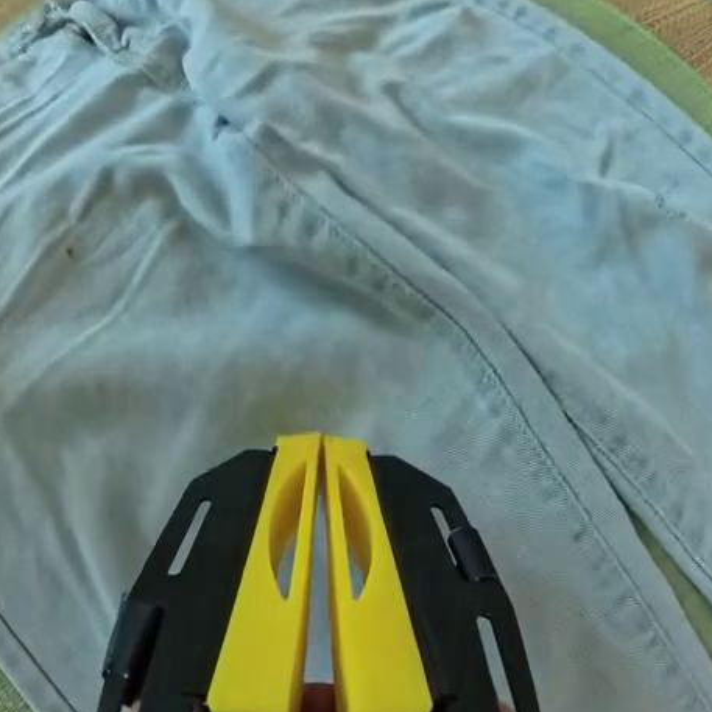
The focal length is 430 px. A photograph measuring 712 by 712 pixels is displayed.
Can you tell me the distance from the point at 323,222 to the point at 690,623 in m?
0.27

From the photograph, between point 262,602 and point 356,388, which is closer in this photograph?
point 262,602

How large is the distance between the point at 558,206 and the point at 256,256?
163mm

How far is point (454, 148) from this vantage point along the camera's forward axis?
0.24 meters

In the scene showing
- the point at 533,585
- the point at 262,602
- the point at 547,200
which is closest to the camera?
the point at 262,602

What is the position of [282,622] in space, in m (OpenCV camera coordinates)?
(-0.012, 0.044, 0.062)

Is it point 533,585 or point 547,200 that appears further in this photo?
point 547,200

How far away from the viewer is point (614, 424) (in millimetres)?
185

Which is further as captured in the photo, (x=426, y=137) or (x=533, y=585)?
(x=426, y=137)

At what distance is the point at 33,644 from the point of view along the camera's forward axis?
143mm

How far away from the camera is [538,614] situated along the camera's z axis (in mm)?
157

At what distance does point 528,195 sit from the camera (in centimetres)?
22.7

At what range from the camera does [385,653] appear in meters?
0.06

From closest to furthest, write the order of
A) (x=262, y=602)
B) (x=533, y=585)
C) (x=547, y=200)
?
(x=262, y=602)
(x=533, y=585)
(x=547, y=200)

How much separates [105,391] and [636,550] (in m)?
0.27

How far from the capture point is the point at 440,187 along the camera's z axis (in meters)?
0.22

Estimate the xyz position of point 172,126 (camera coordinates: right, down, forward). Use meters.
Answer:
(-0.107, -0.144, 0.237)

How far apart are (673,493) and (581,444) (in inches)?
2.34

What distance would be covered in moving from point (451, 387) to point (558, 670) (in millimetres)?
139

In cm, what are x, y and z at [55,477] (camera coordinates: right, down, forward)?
(-14.6, 5.2, 17.3)

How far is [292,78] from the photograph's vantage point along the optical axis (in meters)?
0.23

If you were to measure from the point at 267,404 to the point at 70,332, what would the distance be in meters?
0.11

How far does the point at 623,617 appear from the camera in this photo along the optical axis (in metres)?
0.16
